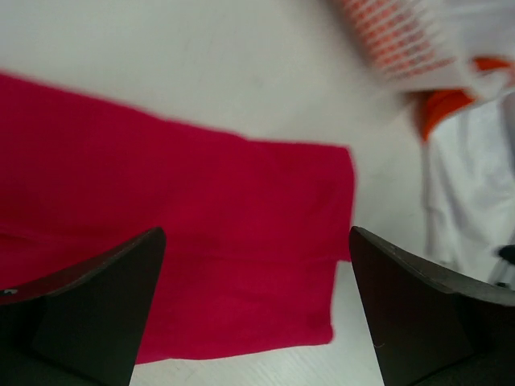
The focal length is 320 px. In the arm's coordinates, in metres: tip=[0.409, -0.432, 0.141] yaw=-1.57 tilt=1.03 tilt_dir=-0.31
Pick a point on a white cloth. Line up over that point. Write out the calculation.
White cloth: at (469, 177)
Going straight down, the gripper lands at: (198, 228)
Error right in the image ≈ 0.329 m
Error up in the image ≈ 0.057 m
Image right, in the arm's axes = (cos(yaw), sin(yaw)) = (cos(-1.57), sin(-1.57)) = (0.001, -1.000)
Image up, in the arm's axes = (-sin(yaw), cos(yaw)) = (1.000, 0.001)
Move = error right × image right + error up × image up = 0.329 × (0.001, -1.000) + 0.057 × (1.000, 0.001) = (0.057, -0.329) m
New position = tip + move = (0.409, -0.432) + (0.057, -0.329) = (0.466, -0.761) m
Length of the move = √(0.057² + (-0.329)²) = 0.334 m
Lined up before the move (within 0.02 m)? 0.334 ≥ 0.02, so no
